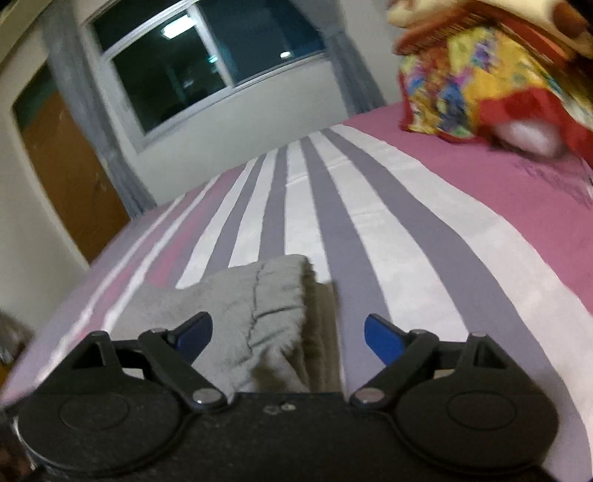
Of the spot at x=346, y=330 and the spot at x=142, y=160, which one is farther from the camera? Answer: spot at x=142, y=160
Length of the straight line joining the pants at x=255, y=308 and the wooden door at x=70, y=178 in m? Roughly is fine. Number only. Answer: 2.7
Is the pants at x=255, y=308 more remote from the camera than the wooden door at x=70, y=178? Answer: No
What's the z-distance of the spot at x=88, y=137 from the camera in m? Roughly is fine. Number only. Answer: 1.6
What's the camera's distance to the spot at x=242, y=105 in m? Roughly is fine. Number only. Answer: 1.8
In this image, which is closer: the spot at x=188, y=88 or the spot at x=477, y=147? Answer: spot at x=477, y=147
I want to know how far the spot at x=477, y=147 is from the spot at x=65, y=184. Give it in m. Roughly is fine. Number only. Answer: 3.0
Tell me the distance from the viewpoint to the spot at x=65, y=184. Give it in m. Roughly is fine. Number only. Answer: 1.9
